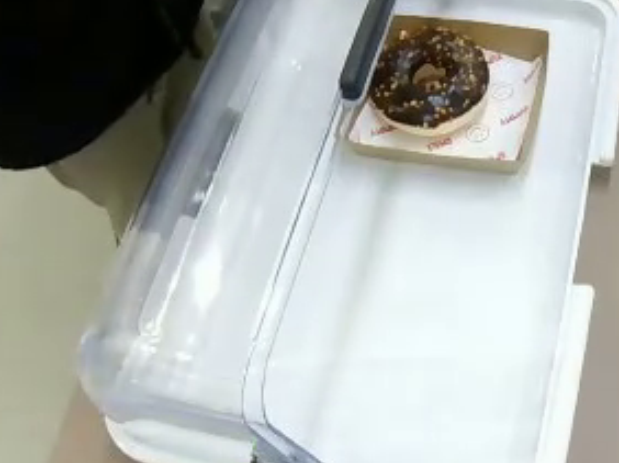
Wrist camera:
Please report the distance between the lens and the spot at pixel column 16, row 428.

1578 millimetres

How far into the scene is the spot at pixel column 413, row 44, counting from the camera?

616 millimetres

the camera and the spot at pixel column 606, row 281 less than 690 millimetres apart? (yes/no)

yes

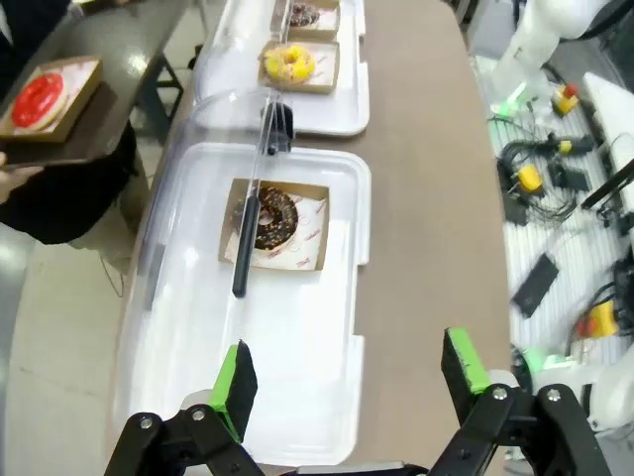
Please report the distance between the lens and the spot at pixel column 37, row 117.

338 millimetres

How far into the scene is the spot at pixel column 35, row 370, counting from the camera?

1188 millimetres

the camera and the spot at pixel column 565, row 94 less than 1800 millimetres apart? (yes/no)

yes

